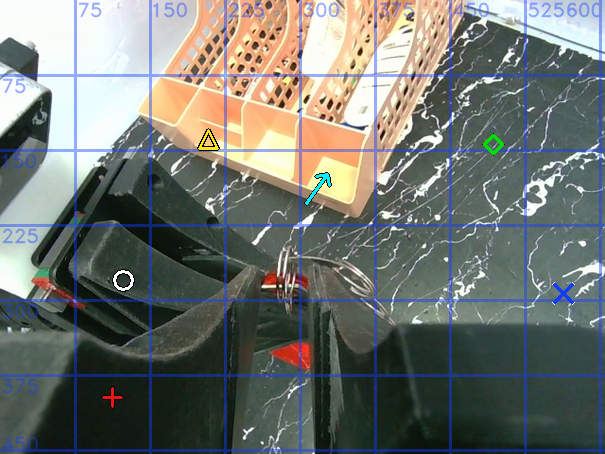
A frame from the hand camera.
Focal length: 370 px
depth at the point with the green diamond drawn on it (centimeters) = 42.1
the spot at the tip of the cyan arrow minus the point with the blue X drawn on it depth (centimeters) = 12.6
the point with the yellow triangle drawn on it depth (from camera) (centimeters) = 52.2
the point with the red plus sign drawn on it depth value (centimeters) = 3.8
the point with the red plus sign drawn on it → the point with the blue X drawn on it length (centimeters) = 41.2
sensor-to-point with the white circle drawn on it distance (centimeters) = 13.2
